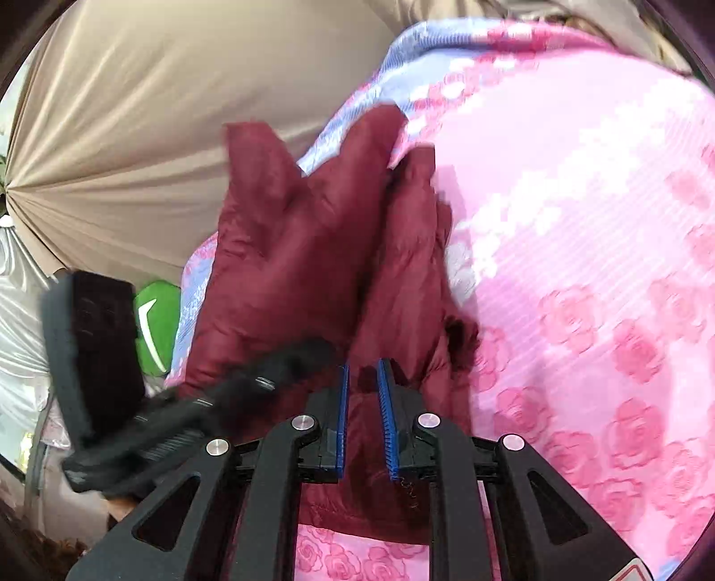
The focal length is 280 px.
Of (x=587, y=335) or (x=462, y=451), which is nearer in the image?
(x=462, y=451)

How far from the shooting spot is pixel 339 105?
1.837 feet

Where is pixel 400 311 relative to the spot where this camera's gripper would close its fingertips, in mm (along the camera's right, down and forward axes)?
(22, -31, 26)

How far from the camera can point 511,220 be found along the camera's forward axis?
0.549ft

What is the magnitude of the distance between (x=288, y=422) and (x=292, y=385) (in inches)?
1.35

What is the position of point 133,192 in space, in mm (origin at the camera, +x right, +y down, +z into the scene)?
(-669, -322, 573)

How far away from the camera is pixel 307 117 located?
567mm

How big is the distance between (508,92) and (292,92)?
49.1 cm

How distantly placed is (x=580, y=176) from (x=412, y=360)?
6.93 inches

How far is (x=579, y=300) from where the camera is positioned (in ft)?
0.368

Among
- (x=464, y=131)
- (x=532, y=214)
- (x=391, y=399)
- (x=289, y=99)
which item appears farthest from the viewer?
(x=289, y=99)

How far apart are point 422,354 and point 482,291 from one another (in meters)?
0.060

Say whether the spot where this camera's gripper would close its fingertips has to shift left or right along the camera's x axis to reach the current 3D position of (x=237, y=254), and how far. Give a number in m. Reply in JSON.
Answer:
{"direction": "left", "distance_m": 0.111}

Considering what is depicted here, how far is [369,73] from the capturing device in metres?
0.499

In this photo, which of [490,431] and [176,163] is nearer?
[490,431]

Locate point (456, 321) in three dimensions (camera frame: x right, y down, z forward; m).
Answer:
(0.056, 0.011, 0.154)

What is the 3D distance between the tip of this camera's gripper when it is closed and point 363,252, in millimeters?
83

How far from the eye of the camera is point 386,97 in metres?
0.418

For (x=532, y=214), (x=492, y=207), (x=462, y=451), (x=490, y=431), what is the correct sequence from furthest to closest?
1. (x=492, y=207)
2. (x=532, y=214)
3. (x=490, y=431)
4. (x=462, y=451)

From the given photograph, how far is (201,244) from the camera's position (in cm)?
80.1

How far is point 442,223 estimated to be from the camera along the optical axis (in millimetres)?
204

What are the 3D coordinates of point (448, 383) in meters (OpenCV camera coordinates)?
(0.045, 0.042, 0.133)

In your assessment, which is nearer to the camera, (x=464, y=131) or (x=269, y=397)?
(x=269, y=397)

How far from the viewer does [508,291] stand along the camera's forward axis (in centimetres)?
14.9

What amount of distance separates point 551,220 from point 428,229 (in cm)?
8.5

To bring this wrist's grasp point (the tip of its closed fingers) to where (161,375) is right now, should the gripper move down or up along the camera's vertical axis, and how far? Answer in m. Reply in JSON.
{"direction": "down", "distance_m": 0.260}

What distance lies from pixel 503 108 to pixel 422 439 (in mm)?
336
